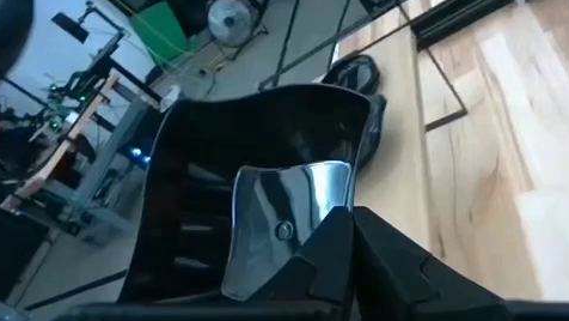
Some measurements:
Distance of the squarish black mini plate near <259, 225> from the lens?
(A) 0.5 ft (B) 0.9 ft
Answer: A
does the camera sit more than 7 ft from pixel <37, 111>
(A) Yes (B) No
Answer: A
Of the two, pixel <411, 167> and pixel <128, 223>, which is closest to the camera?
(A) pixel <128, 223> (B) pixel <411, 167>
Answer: B
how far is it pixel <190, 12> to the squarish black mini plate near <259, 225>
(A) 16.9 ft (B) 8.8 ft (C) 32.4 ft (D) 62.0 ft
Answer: A
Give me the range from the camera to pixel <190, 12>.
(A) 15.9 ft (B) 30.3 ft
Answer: A
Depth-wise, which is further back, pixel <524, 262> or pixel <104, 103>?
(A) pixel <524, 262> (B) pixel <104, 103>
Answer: B
